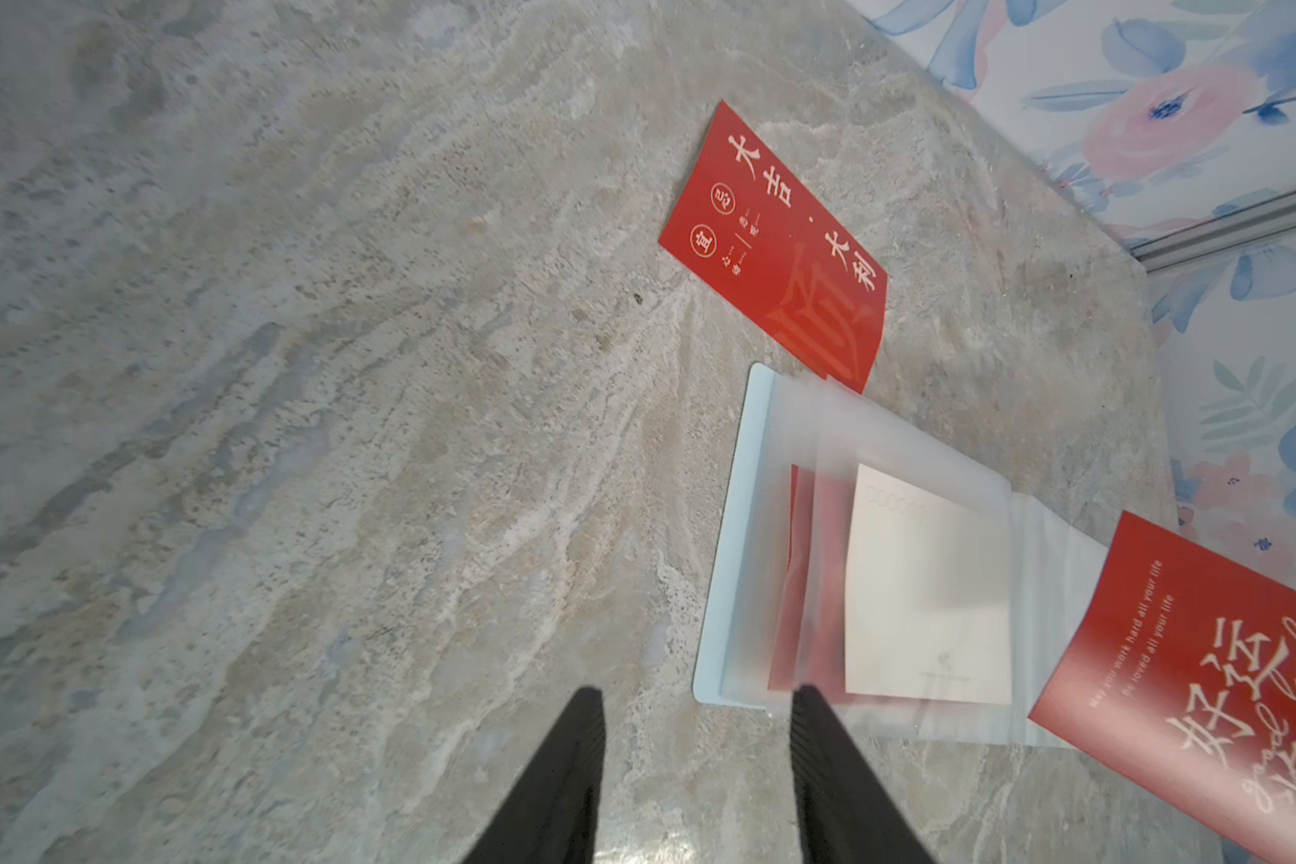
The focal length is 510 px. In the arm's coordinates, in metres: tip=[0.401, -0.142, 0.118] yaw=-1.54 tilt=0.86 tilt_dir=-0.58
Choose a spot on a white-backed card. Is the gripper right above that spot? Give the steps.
White-backed card: pixel (929, 591)
Where the gripper would land: (537, 622)
Offset right in the picture ~ 0.187 m
Offset up in the picture ~ 0.000 m
Picture right, in the arm's axes = (cos(yaw), sin(yaw)) = (cos(-1.54), sin(-1.54)) = (0.031, -1.000)
Picture up, in the arm's axes = (-sin(yaw), cos(yaw)) = (1.000, 0.031)
Move = offset right * picture right + offset up * picture up = 0.187 * (0.031, -1.000) + 0.000 * (1.000, 0.031) = (0.006, -0.187) m
Goal = tip + move = (0.401, -0.142) + (0.006, -0.187) = (0.407, -0.329) m
Distance to move = sqrt(0.006**2 + (-0.187)**2) = 0.187 m
Lined up (within 0.02 m)? 0.187 >= 0.02, so no
